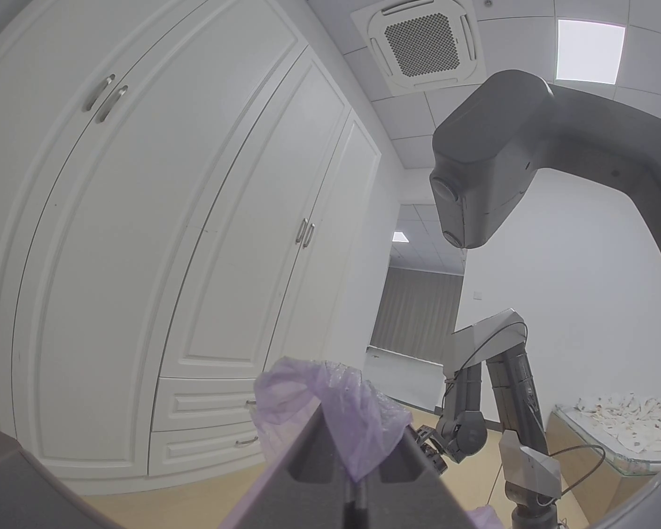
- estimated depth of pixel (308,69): 87.5 centimeters
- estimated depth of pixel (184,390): 63.8 centimeters
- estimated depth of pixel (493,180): 10.3 centimeters
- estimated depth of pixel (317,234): 107.4 centimeters
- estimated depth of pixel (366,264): 267.3 centimeters
